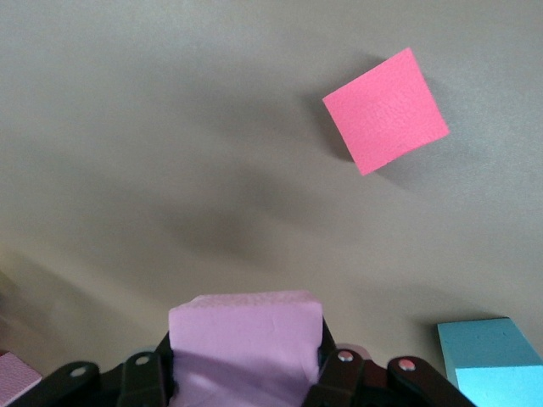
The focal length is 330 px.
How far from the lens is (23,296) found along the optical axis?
0.424 m

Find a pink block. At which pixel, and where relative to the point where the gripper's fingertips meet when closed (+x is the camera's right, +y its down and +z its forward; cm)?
(246, 344), offset (0.1, -0.7, -4.1)

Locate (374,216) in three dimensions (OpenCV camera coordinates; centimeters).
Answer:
(8.8, 1.0, 28.6)

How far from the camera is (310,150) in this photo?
0.285 meters

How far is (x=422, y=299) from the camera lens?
0.294m

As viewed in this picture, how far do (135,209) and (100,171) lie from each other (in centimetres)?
5.5

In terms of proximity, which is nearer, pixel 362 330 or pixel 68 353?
pixel 362 330

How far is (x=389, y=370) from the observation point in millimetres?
108

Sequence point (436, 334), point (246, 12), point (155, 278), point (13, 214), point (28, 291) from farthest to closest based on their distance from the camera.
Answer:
point (28, 291) > point (13, 214) > point (155, 278) > point (436, 334) > point (246, 12)

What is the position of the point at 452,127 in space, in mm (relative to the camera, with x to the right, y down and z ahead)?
(140, -60, 254)

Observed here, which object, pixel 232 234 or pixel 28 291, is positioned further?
pixel 28 291

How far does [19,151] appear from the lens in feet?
1.202

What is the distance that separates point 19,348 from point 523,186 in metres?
0.621

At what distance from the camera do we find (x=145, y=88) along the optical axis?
0.310 meters

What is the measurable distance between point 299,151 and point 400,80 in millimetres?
107

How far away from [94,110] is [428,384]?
35.7cm

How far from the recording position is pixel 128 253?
36.3cm

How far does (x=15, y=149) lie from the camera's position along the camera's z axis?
0.367m
